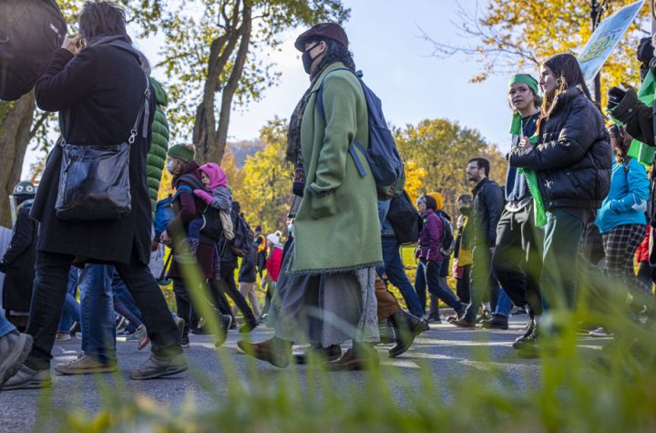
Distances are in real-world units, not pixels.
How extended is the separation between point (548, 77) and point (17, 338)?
12.2 feet

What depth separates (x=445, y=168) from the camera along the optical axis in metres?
64.1

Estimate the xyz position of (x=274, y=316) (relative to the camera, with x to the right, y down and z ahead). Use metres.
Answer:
(-0.34, 0.63, 5.09)

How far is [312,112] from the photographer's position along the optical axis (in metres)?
5.04

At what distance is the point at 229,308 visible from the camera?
10.3m

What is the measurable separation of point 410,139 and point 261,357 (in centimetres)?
6057

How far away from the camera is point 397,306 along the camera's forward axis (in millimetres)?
5445

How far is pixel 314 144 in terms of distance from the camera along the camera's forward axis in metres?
4.91

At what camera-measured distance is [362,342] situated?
150 centimetres

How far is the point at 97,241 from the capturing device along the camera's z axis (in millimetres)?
4273

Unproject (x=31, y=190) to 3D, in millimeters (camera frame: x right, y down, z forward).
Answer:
(-3090, -266, 8375)

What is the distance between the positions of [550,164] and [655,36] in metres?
1.02

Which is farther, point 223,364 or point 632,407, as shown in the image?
point 223,364

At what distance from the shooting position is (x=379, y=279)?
5.41 m

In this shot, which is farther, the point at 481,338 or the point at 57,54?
the point at 57,54

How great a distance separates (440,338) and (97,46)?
4.47m

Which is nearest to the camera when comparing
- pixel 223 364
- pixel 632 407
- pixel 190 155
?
pixel 632 407

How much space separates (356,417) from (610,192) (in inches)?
283

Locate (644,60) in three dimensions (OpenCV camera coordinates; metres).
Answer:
(1.92, -0.95, 4.88)

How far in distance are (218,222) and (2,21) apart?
482 centimetres

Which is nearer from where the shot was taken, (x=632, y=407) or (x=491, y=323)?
(x=632, y=407)

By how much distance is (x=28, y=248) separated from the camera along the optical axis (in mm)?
7992

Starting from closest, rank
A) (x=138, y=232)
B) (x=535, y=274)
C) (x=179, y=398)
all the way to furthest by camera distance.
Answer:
(x=179, y=398)
(x=138, y=232)
(x=535, y=274)
